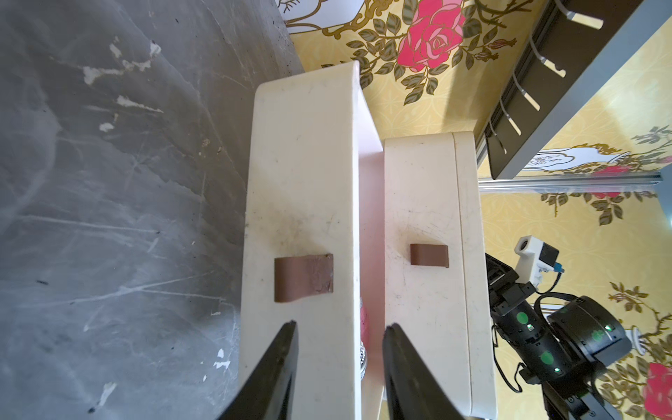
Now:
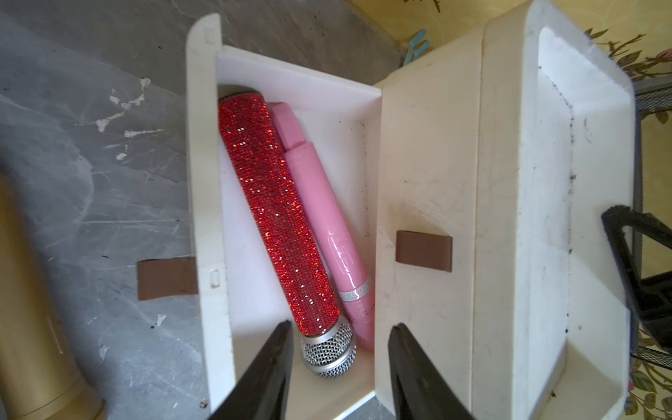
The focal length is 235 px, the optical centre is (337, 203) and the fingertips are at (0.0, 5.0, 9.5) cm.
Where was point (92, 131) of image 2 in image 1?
[75, 79]
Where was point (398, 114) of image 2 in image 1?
[401, 167]
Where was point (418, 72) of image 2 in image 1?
[414, 145]
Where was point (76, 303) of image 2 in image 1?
out of view
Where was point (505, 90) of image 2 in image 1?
[469, 169]
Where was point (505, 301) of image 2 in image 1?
[481, 277]
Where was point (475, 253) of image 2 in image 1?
[462, 253]
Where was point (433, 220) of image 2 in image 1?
[433, 236]
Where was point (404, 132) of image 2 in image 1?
[406, 179]
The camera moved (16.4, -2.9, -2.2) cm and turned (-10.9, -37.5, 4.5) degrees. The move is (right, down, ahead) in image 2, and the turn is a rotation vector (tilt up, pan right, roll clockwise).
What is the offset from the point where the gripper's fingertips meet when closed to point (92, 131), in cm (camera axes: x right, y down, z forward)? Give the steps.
Match in image 1: (75, 79)
Lens distortion: small
Without the rotation = (75, 79) rotated by (10.9, 37.5, -4.5) degrees = (277, 83)
Disparity in x = 277 - 92 = 185 px
Pixels from centre = 277 - 337 = -60 px
Depth = (focal length × move right - pixels from centre × move ahead) / disparity = (235 × 16.4 - (-60) × (-2.2)) / 185 = (3854 - 132) / 185 = 3722 / 185 = 20.1 cm
Right of the camera ≈ -21.1 cm
Down from the camera ≈ -5.8 cm
From the fingertips = (right, down, depth) - fingertips = (-21.1, -5.8, 20.1) - (0.0, 5.0, 9.5) = (-21.1, -10.8, 10.6) cm
Is that point where the fingertips would close? no
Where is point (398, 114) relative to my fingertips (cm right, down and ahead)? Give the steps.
Match in image 1: (401, 167)
Lens distortion: small
Without the rotation = (401, 167) rotated by (10.9, 37.5, -4.5) degrees = (654, 61)
Disparity in x = 654 - 398 = 256 px
Pixels from centre = 654 - 337 = 317 px
Depth = (focal length × move right - pixels from centre × move ahead) / disparity = (235 × 16.4 - 317 × (-2.2)) / 256 = (3854 - (-697.4)) / 256 = 4551.4 / 256 = 17.8 cm
Right of the camera ≈ 4.6 cm
Down from the camera ≈ -6.3 cm
From the fingertips = (right, down, depth) - fingertips = (4.6, -6.3, 17.8) - (0.0, 5.0, 9.5) = (4.6, -11.3, 8.3) cm
Is that point where the fingertips would close? no
